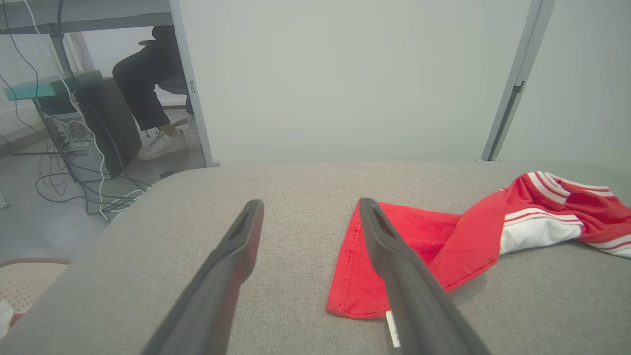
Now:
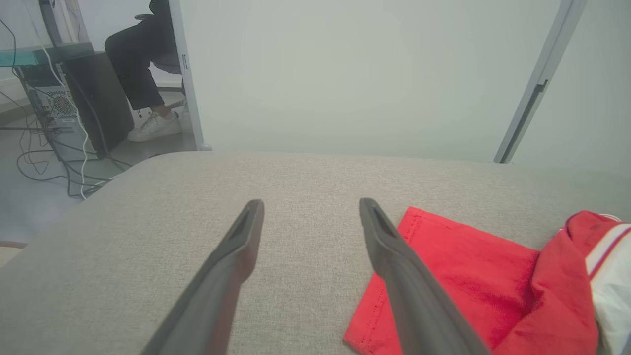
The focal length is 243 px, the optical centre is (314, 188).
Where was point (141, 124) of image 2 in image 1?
[149, 143]
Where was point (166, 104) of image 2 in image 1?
[172, 123]
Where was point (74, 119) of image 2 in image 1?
[88, 143]
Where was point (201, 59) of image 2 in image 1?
[207, 84]
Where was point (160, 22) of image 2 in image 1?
[164, 47]
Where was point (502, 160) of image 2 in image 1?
[489, 158]
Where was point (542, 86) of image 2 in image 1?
[519, 87]
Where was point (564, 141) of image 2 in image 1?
[546, 135]
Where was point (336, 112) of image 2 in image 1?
[332, 123]
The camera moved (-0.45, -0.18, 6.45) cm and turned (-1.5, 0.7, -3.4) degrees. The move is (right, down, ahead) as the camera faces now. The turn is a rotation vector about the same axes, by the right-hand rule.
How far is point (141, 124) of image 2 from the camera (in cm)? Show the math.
In image 1: (149, 143)
Lens distortion: small
Corrected for the turn = (149, 143) rotated by (1.5, -0.7, 3.4) degrees = (147, 126)
Parallax in x = 147 - 141 = 6 px, too small to triangulate
Estimated depth ~ 144.7 cm
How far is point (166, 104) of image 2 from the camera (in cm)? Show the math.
In image 1: (172, 123)
Lens distortion: small
Corrected for the turn = (172, 123) rotated by (1.5, -0.7, 3.4) degrees = (171, 107)
Parallax in x = 171 - 166 = 5 px, too small to triangulate
Estimated depth ~ 147.1 cm
